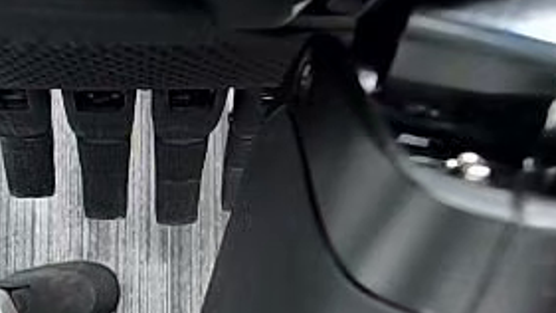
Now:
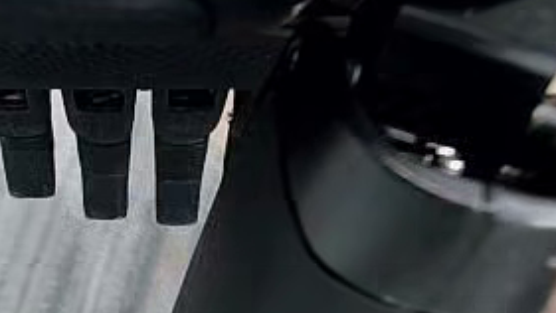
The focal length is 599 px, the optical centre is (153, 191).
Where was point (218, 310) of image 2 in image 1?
on the gripper
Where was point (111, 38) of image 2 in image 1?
on the gripper
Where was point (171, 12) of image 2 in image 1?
on the gripper
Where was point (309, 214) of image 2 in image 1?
on the gripper
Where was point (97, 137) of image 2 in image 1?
on the gripper
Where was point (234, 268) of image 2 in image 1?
on the gripper
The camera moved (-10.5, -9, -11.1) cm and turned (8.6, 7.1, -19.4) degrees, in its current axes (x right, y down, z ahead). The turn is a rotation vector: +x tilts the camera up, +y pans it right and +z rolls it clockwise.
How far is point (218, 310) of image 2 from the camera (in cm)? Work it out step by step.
Match in image 1: it moves with the camera, so can't triangulate
Depth ~ 7.6 cm
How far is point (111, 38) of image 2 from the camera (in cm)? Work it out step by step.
Match in image 1: it moves with the camera, so can't triangulate
Depth ~ 6.7 cm
